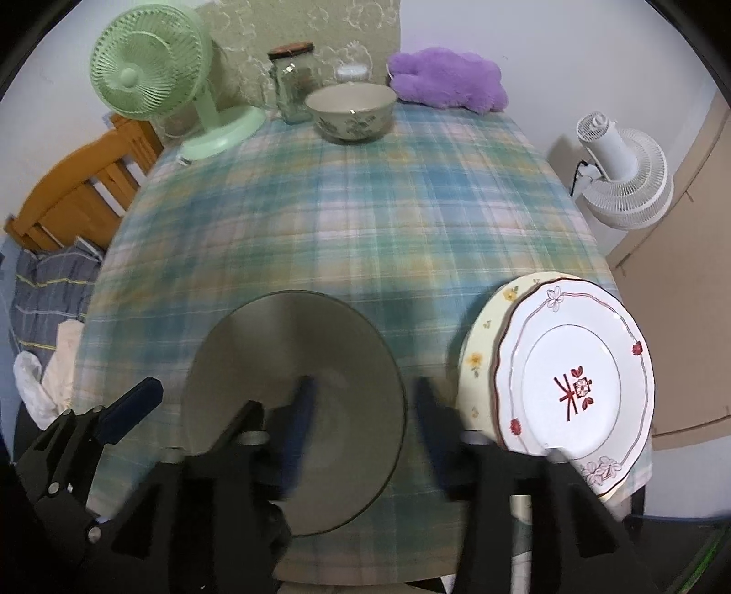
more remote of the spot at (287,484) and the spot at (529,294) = the spot at (529,294)
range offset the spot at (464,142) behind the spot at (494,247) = 8 centimeters
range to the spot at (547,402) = 18 centimeters
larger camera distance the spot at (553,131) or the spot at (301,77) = the spot at (553,131)
